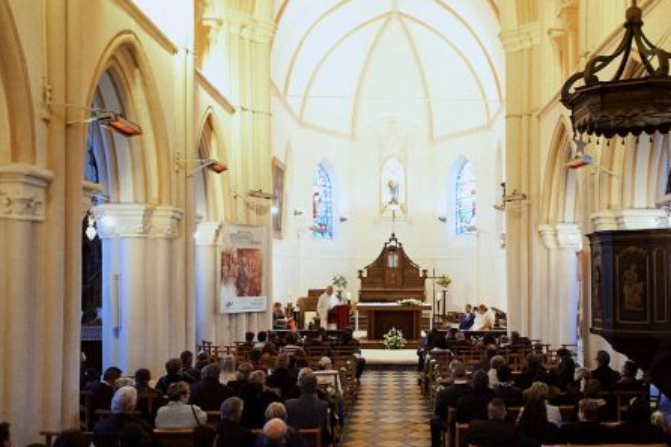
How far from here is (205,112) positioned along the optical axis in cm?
1631

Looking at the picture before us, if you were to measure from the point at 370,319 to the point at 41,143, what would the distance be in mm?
14372

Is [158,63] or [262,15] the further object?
[262,15]

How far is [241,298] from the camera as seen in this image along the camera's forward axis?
17.7 meters

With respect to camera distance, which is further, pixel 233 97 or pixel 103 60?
pixel 233 97

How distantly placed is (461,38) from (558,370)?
63.4 ft

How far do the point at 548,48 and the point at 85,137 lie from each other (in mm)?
11879

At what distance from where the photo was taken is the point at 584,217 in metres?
12.4

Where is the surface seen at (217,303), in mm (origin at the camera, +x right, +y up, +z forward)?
(-2612, -1838, 16682)

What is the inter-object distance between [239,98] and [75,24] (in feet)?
33.6

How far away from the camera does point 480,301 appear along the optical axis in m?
26.8

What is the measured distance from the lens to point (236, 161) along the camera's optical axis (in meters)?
19.2

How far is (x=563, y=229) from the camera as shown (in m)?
15.7

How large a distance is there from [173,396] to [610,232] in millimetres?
5118

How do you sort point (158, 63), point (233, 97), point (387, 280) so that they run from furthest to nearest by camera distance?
1. point (387, 280)
2. point (233, 97)
3. point (158, 63)

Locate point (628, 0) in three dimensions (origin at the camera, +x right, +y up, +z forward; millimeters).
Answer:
(5018, 3821, 11567)

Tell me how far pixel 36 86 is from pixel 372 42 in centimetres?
2151

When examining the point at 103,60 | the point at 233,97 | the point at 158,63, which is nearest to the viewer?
the point at 103,60

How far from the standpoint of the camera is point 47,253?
8448 millimetres

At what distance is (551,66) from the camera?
16.9 meters

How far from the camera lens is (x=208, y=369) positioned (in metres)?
8.61

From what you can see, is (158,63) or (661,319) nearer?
(661,319)

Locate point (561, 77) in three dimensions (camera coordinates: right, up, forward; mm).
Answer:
(5444, 3500, 16372)
